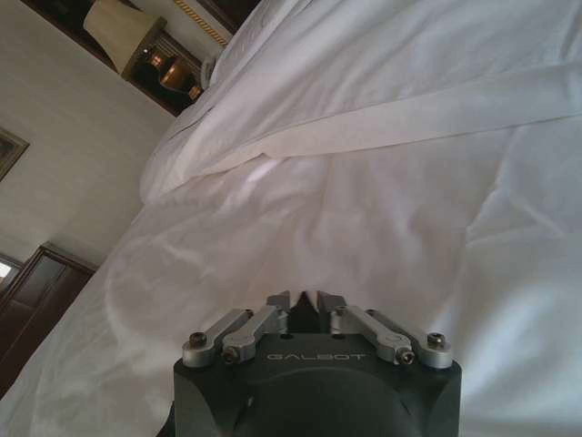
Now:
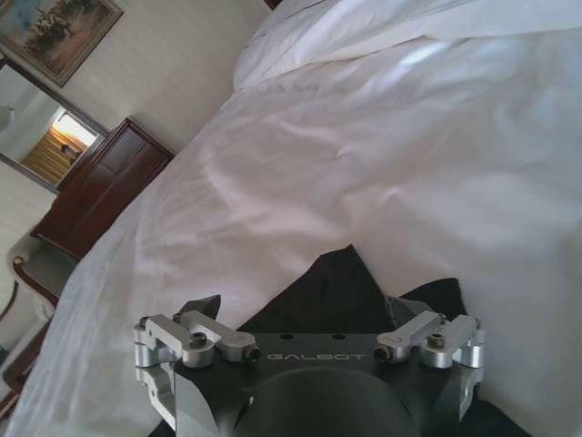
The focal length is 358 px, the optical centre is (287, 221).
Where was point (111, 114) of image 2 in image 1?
[23, 244]
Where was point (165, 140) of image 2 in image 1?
[87, 259]
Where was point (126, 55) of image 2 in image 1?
[36, 183]
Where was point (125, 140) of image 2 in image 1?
[42, 269]
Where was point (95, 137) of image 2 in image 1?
[6, 272]
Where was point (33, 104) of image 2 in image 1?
out of view
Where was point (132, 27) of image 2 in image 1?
[39, 156]
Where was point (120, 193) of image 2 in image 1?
[41, 327]
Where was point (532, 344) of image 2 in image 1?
out of view
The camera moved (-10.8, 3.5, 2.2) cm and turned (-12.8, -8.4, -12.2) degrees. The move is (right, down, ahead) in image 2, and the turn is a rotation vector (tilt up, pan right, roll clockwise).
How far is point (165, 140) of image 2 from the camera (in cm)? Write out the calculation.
Match in image 1: (87, 259)
Lens distortion: small
With the camera's turn undone = (87, 259) rotated by (12.8, 8.4, 12.2) degrees = (154, 144)
Parallax in x = 154 - 165 = -11 px
Pixels from centre = 154 - 287 = -133 px
Depth = (focal length * move right - pixels from centre * move ahead) / parallax = (358 * (-10.8) - (-133) * 2.2) / (-11) = (-3866.4 - (-292.6)) / (-11) = -3573.8 / (-11) = 324.9 cm
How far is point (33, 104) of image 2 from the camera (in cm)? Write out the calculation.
Match in image 1: out of view, so can't triangulate
Depth by eye: about 278.9 cm
